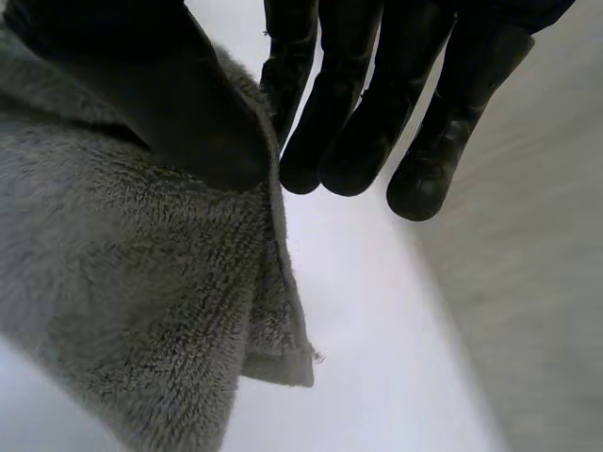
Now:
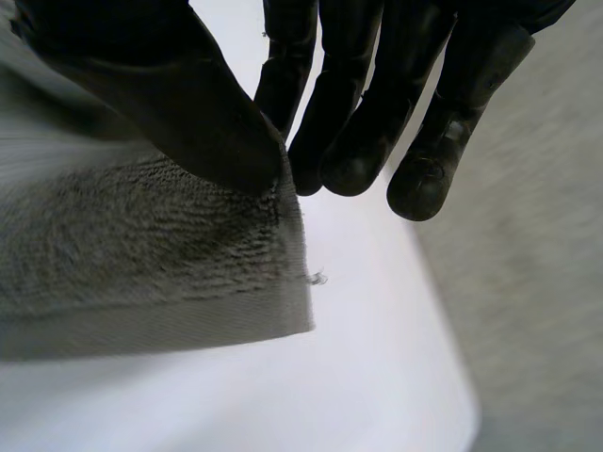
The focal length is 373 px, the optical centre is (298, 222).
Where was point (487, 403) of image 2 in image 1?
out of view
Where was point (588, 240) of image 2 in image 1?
out of view
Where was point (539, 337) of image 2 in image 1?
out of view
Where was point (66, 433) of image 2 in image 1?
out of view
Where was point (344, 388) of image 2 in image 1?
out of view
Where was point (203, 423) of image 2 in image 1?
out of view
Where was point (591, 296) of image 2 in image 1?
out of view
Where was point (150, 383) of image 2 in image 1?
out of view
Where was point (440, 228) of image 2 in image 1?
[506, 349]
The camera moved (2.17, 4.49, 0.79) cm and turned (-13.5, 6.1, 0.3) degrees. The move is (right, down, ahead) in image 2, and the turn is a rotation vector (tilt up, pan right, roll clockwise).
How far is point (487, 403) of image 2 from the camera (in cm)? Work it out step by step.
Match in image 1: out of view, so can't triangulate
Estimated depth ≈ 64.4 cm
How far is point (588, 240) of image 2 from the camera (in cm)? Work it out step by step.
Match in image 1: out of view, so can't triangulate
Estimated depth ≈ 52.4 cm
